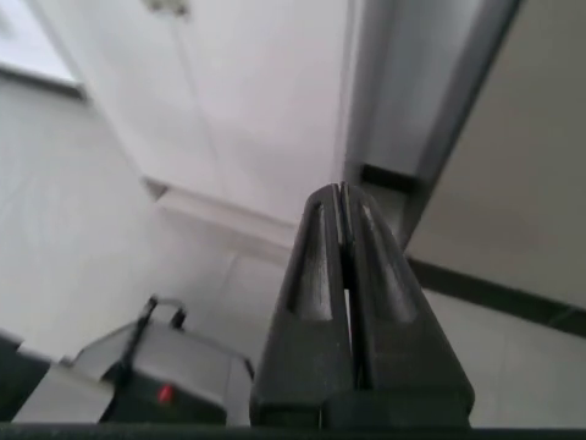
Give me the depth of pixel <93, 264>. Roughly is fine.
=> Approximately 114 centimeters.
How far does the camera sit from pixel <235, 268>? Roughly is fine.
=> Estimated at 111 centimeters.
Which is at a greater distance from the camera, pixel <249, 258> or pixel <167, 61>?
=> Pixel <249, 258> sits farther back.
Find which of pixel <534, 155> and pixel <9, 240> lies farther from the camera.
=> Pixel <9, 240> is the farther one.
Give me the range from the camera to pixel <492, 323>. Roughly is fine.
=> It's roughly 102 centimeters from the lens.
